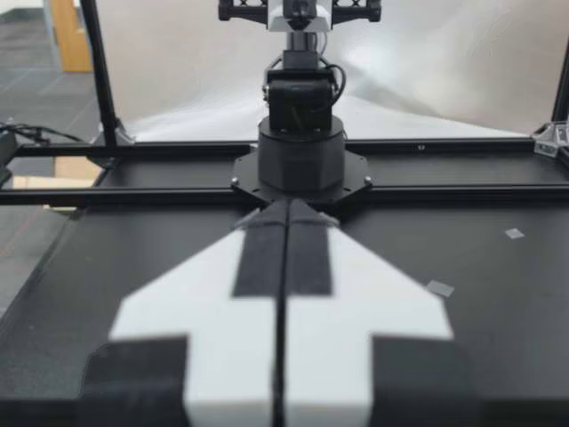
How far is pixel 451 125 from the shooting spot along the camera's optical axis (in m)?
1.081

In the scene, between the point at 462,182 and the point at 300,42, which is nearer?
the point at 300,42

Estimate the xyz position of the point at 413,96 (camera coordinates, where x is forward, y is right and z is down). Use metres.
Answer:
(1.087, 0.253, -0.241)

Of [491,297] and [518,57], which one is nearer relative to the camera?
[491,297]

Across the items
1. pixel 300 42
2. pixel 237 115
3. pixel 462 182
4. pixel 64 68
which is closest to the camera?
pixel 300 42

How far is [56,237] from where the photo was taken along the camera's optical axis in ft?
2.468

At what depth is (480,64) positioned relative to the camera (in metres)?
1.033

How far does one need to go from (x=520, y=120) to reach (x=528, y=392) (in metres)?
0.700

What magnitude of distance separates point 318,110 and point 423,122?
411 millimetres

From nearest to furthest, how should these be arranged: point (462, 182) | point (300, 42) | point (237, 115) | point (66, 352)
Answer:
point (66, 352) < point (300, 42) < point (462, 182) < point (237, 115)

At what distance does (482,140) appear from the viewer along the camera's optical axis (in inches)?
39.54

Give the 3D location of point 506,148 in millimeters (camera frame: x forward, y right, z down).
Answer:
(1001, 397, -130)

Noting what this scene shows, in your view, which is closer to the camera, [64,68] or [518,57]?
[518,57]

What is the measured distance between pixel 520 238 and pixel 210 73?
609 millimetres

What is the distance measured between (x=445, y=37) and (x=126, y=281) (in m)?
0.720

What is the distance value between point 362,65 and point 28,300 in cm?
73.0

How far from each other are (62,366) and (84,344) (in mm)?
33

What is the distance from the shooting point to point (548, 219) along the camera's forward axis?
786mm

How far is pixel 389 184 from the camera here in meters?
0.891

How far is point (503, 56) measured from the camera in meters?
1.018

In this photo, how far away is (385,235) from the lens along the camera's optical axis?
752 millimetres

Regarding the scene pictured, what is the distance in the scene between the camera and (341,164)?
811mm

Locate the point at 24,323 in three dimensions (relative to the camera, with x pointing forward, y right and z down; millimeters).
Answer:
(599, -273, 108)
